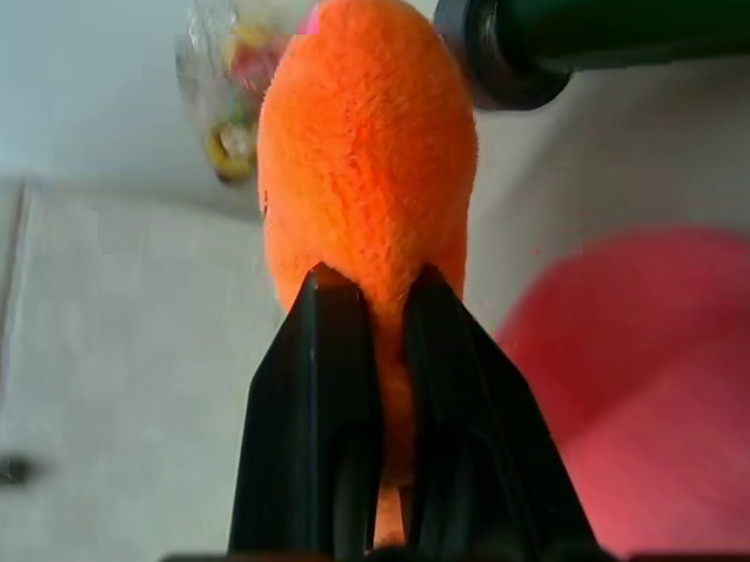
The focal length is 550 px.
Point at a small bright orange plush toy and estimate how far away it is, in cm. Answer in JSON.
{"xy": [368, 146], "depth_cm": 8.0}
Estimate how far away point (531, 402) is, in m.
0.066
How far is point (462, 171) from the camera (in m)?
0.086
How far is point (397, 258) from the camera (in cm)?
7.8
